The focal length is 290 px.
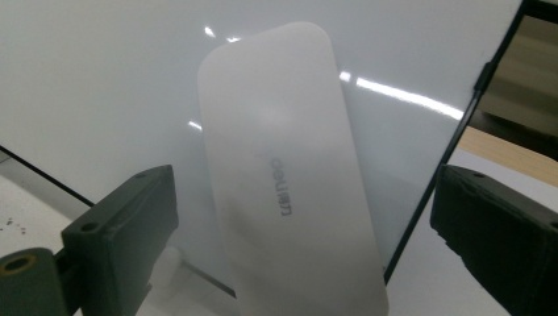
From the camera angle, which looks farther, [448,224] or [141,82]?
[141,82]

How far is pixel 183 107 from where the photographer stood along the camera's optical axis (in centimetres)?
15.6

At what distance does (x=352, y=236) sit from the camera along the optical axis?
0.121m

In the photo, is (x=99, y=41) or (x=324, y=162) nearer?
(x=324, y=162)

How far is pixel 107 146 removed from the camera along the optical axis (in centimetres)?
16.7

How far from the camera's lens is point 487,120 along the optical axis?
1.296 metres

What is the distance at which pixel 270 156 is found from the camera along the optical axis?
0.422 feet

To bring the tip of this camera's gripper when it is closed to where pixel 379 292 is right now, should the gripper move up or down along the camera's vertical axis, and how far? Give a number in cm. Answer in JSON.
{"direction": "down", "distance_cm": 5.1}

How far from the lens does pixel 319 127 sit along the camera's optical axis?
125 mm

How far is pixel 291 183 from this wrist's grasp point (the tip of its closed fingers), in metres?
0.015

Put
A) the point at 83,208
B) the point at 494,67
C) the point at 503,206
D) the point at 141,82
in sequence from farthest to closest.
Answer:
the point at 83,208 → the point at 141,82 → the point at 494,67 → the point at 503,206

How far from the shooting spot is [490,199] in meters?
0.071

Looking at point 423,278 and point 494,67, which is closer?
point 494,67

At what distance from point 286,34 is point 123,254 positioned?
0.363 ft

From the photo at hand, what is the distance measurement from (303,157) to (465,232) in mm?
66

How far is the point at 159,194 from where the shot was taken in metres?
0.082

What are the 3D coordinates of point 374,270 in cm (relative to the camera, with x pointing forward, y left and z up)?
(12.0, -4.0, -4.8)

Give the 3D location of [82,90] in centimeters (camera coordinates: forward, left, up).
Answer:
(17.3, 11.9, 4.1)

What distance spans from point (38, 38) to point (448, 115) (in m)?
0.242

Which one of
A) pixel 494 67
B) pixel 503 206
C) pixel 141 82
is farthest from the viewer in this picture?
pixel 141 82

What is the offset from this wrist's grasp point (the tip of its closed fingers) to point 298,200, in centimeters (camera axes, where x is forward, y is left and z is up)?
(1.3, 0.0, -1.2)

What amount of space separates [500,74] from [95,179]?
1.510m

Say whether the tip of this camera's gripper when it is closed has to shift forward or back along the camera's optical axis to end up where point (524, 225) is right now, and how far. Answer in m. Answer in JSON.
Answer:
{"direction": "back", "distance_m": 0.049}

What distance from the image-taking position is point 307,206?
0.124m

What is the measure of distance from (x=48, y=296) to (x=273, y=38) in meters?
0.121

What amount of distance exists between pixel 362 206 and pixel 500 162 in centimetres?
31.9

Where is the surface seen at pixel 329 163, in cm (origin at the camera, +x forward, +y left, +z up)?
(12.3, -2.2, -0.3)
